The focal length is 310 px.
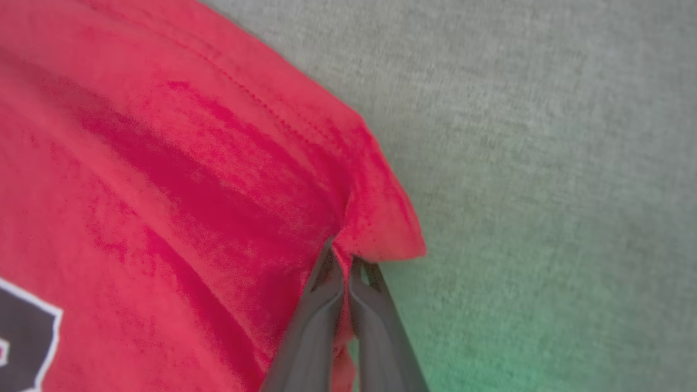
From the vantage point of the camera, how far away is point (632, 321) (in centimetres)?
8.0

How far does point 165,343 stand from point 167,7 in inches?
4.40

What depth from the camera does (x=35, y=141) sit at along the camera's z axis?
10.7 centimetres

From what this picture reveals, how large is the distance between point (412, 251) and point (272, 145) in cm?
5.3

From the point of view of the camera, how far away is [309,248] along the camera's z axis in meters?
0.09

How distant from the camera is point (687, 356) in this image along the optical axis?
77 millimetres

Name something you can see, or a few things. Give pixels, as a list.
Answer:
- garment (375, 227)

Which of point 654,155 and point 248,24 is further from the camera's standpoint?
point 248,24

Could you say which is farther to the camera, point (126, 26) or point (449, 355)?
point (126, 26)

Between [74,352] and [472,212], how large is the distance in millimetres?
139

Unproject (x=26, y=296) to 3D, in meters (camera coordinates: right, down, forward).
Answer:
(-0.116, 0.036, 0.103)

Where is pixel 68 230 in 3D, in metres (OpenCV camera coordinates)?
(-0.096, 0.012, 0.102)

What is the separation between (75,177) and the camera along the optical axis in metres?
0.10

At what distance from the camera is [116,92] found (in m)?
0.10

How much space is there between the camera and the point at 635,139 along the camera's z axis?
85 millimetres

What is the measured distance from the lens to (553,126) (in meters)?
0.09

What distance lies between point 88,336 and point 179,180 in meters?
0.06
